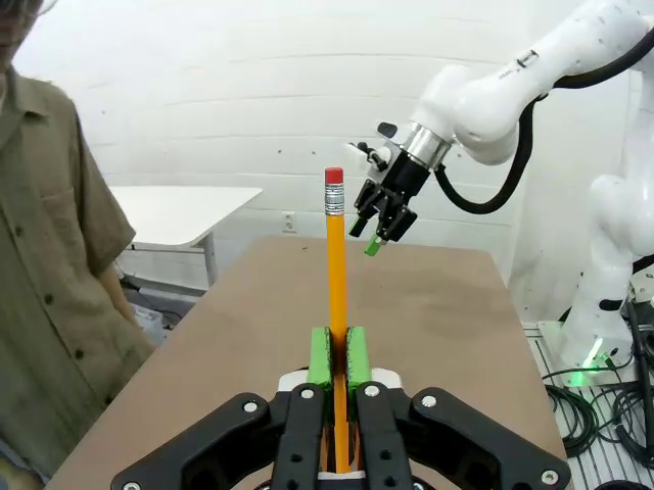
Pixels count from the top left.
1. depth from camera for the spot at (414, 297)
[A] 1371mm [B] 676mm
B
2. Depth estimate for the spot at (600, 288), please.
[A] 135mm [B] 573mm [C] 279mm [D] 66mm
B
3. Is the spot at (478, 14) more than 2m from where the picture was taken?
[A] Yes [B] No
B
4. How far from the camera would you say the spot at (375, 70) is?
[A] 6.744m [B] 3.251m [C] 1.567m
C
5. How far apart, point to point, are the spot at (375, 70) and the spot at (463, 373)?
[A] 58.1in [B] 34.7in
A
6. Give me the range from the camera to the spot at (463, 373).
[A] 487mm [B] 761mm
A
